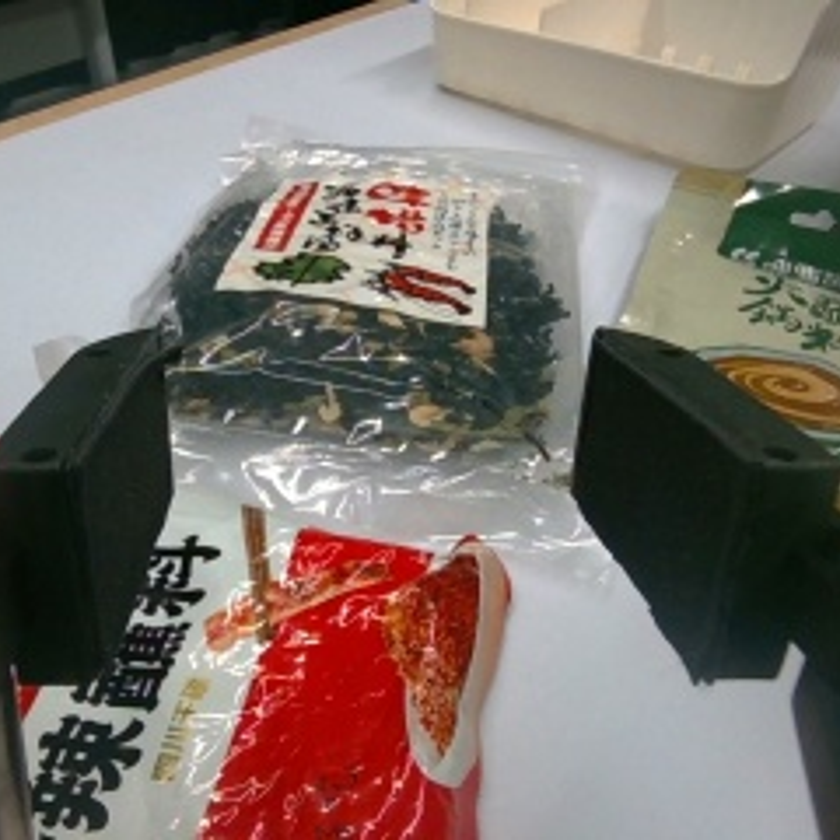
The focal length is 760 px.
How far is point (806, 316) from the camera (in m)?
0.301
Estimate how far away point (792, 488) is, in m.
0.075
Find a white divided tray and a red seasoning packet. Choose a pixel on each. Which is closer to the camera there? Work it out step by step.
White divided tray: pixel (638, 89), depth ≈ 40.3 cm
Red seasoning packet: pixel (341, 698), depth ≈ 18.0 cm
Compare the depths: 18.0 < 40.3
Closer to the camera: red seasoning packet
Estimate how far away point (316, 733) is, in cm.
17.3
